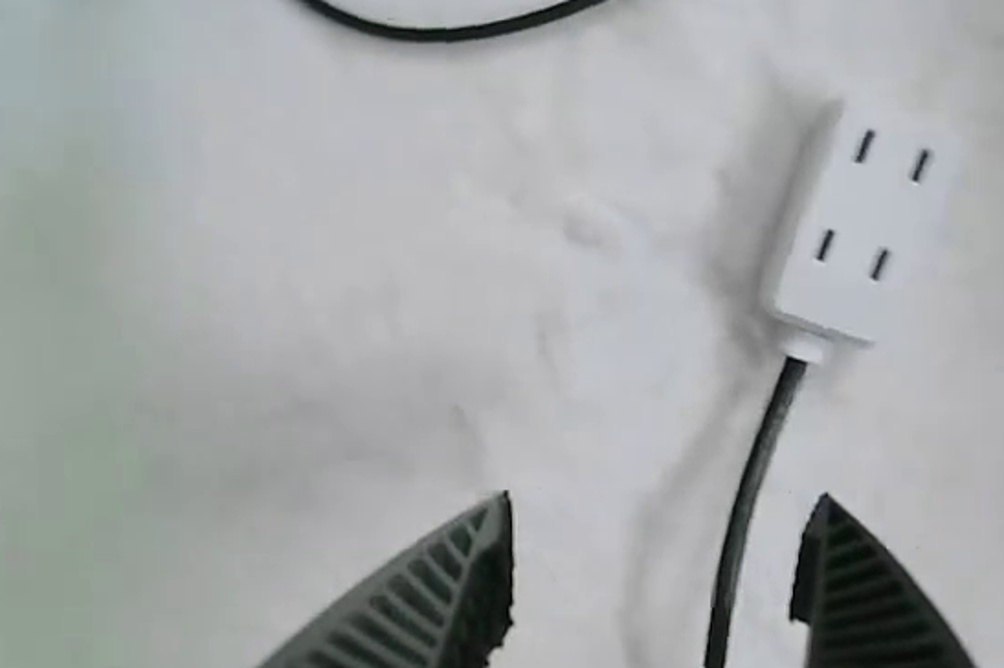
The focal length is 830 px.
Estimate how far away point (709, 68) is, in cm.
19.8
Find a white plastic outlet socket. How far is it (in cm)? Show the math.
Pixel: (867, 202)
Opposite edges: (820, 339), (897, 116)
Span in the image = √((897 - 820)² + (339 - 116)²) = 236 px
Physical span ≈ 5.5 cm
Distance from the camera = focal length · physical span / span in the image = 830 · 5.5 / 236 = 19.3 cm
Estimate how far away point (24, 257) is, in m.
0.228
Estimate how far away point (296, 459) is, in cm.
22.7
